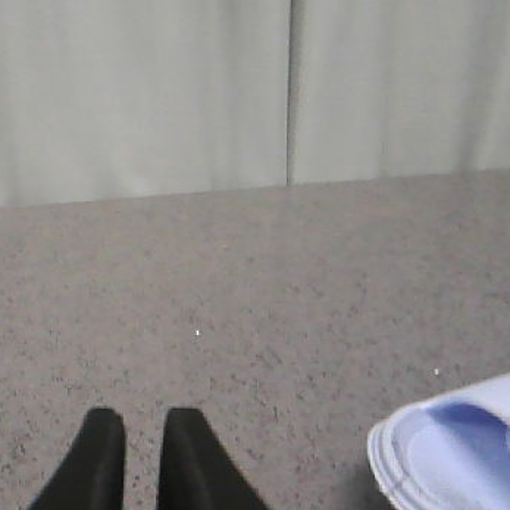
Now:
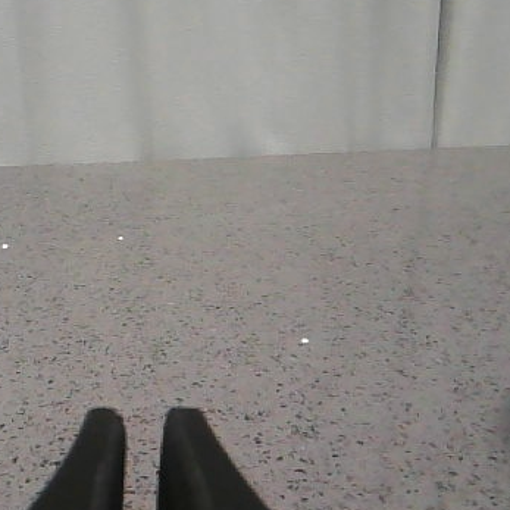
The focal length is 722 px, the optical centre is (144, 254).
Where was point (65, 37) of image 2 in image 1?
out of view
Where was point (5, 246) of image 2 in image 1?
out of view
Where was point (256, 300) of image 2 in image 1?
[117, 376]
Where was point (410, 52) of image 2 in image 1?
[262, 95]
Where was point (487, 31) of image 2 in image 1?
[330, 75]
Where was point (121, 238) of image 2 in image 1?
out of view
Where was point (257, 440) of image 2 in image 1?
out of view
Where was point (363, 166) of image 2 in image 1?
[223, 208]
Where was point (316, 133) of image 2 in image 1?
[179, 173]
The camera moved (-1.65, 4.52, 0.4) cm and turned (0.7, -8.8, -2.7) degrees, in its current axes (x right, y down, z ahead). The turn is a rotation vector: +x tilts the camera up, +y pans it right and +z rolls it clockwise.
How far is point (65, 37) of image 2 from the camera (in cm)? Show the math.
Match in image 1: out of view, so can't triangulate
Depth: about 59.2 cm
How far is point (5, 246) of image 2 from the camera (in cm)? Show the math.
Match in image 1: out of view, so can't triangulate
Depth: about 45.1 cm
